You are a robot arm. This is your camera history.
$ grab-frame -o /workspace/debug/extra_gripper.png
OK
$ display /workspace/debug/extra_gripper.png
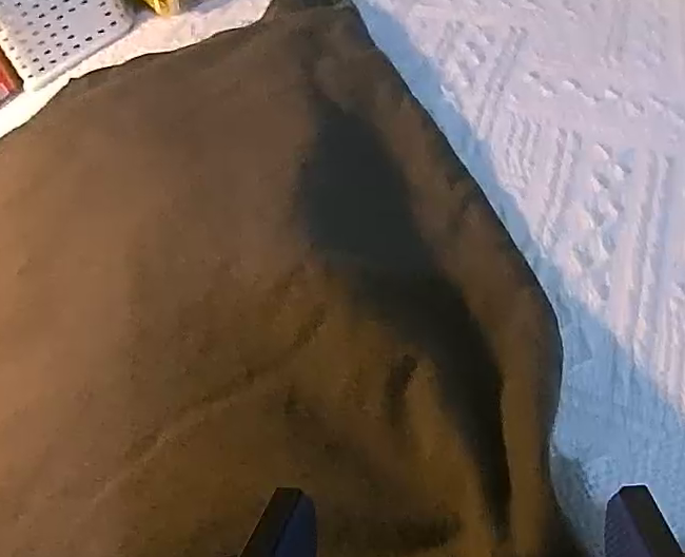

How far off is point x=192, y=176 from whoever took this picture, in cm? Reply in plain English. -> Relative to the camera, point x=192, y=176 sits at a depth of 25.0 cm.
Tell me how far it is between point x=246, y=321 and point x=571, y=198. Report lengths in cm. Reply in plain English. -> The distance separating point x=246, y=321 and point x=571, y=198 is roughly 10.8 cm.
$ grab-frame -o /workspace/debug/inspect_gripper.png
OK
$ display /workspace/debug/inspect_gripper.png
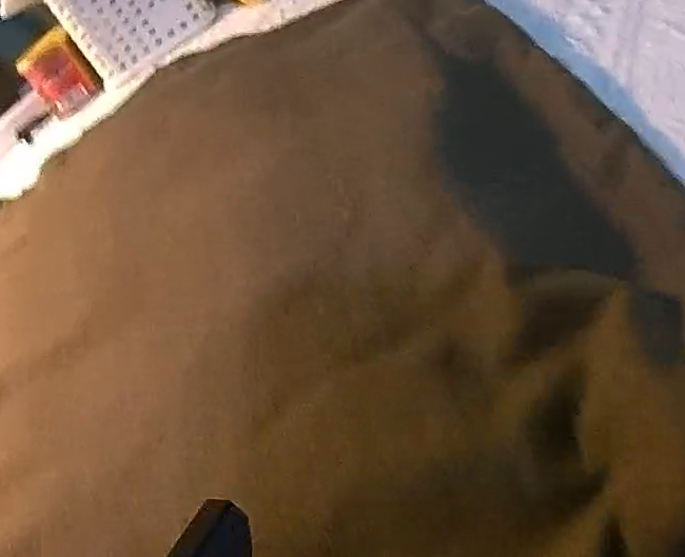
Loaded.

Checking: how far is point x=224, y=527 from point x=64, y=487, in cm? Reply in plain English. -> The actual distance between point x=224, y=527 and point x=64, y=487 is close to 11.1 cm.
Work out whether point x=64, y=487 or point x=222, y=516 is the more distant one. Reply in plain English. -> Between point x=64, y=487 and point x=222, y=516, the more distant from the lens is point x=64, y=487.
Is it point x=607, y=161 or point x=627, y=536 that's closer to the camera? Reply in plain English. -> In this photo, of point x=607, y=161 and point x=627, y=536, the one closer to the camera is point x=627, y=536.
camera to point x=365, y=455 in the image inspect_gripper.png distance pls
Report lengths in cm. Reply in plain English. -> The depth of point x=365, y=455 in the image inspect_gripper.png is 14.0 cm.
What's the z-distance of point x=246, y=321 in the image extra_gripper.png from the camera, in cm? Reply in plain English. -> In camera coordinates, point x=246, y=321 in the image extra_gripper.png has a depth of 19.3 cm.
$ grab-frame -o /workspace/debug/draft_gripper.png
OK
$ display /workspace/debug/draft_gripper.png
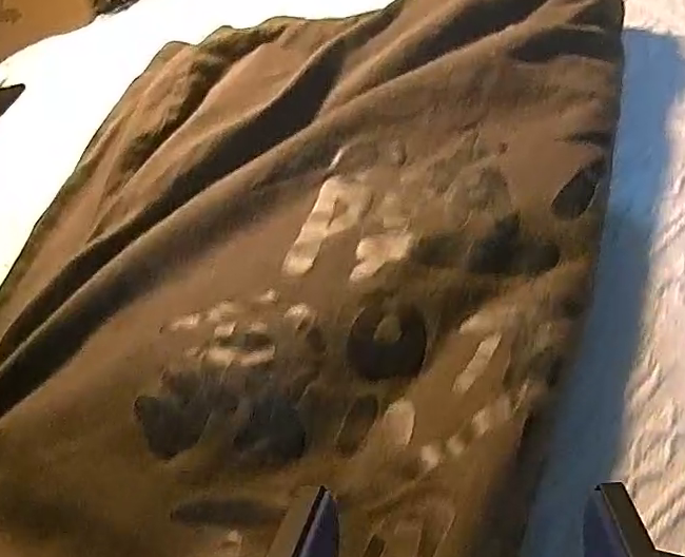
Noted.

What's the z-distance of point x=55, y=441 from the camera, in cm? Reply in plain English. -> Point x=55, y=441 is at a depth of 20.0 cm.
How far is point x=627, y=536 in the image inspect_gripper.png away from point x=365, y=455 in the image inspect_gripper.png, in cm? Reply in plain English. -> Taking depth into account, point x=627, y=536 in the image inspect_gripper.png and point x=365, y=455 in the image inspect_gripper.png are 6.0 cm apart.
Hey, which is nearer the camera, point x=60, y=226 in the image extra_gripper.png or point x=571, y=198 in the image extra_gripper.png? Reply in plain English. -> Between point x=60, y=226 in the image extra_gripper.png and point x=571, y=198 in the image extra_gripper.png, the one more in the foreground is point x=571, y=198 in the image extra_gripper.png.
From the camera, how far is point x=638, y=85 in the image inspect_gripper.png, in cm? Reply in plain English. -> Seen from the camera, point x=638, y=85 in the image inspect_gripper.png lies at a depth of 19.3 cm.
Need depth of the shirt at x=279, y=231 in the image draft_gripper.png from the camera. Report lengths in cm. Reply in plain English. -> By my estimate, the shirt at x=279, y=231 in the image draft_gripper.png is 22.8 cm from the camera.
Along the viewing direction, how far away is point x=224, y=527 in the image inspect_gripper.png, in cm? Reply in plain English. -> The camera sees point x=224, y=527 in the image inspect_gripper.png at a depth of 10.7 cm.
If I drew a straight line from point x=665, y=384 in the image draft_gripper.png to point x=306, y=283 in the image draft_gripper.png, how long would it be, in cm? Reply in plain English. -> distance from point x=665, y=384 in the image draft_gripper.png to point x=306, y=283 in the image draft_gripper.png is roughly 11.5 cm
